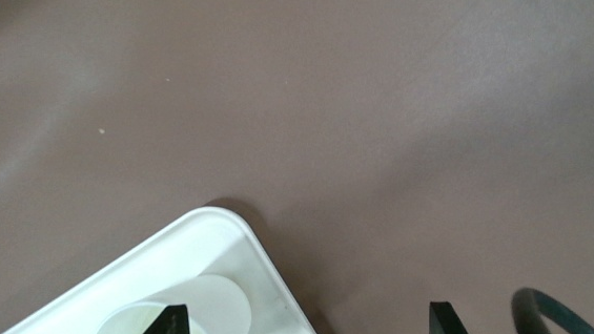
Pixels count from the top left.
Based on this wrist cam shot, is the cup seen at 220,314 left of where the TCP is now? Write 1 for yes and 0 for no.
1
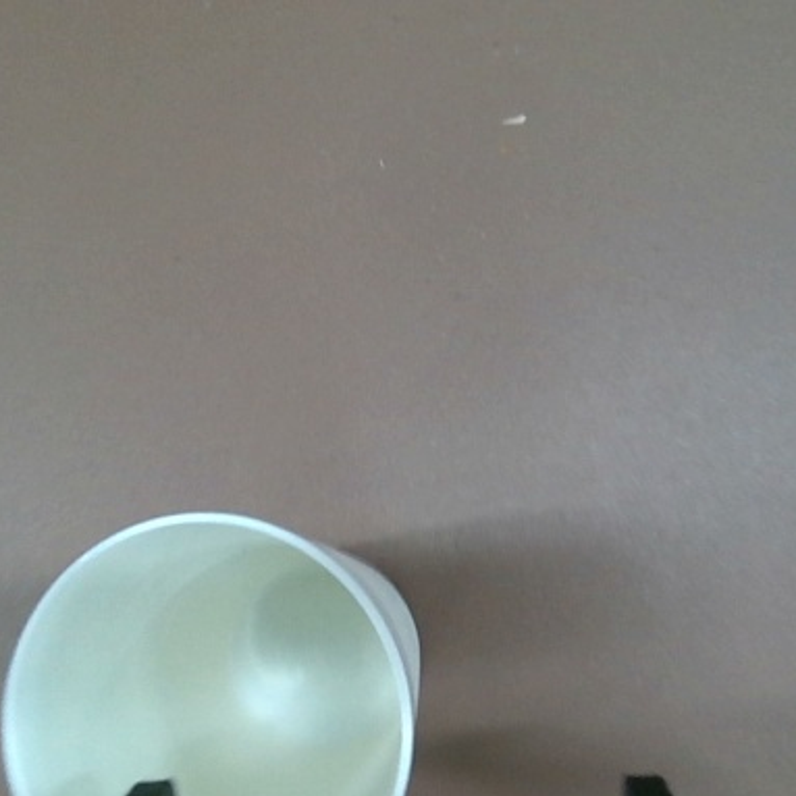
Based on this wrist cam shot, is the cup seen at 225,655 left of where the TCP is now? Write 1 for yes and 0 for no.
1
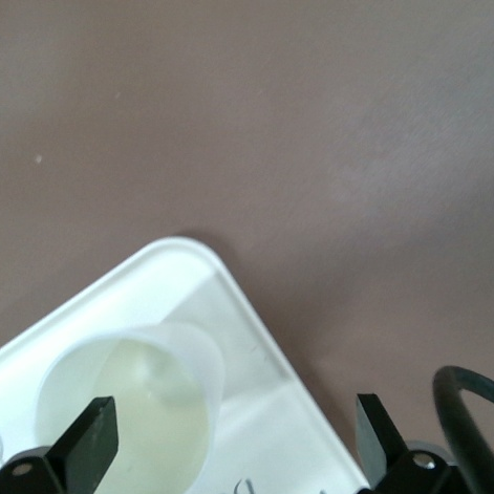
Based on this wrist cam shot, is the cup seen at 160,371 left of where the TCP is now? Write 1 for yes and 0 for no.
1
